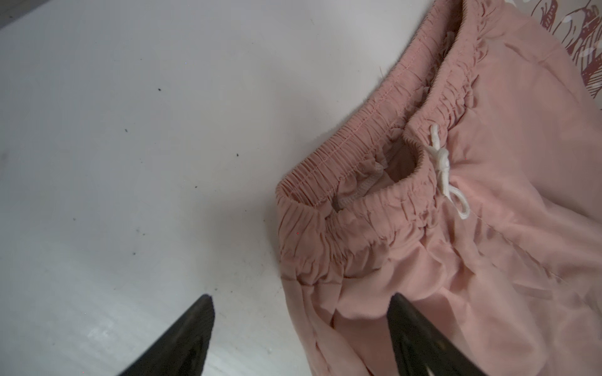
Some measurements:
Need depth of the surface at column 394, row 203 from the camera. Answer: Around 15.1 centimeters.
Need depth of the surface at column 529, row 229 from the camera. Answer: Around 20.0 centimeters.
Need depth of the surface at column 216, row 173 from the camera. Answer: Around 13.5 centimeters.
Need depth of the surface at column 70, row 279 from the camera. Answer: Around 10.6 centimeters.
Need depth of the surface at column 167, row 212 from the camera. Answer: Around 12.4 centimeters.
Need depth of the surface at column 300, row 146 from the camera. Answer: Around 15.6 centimeters.
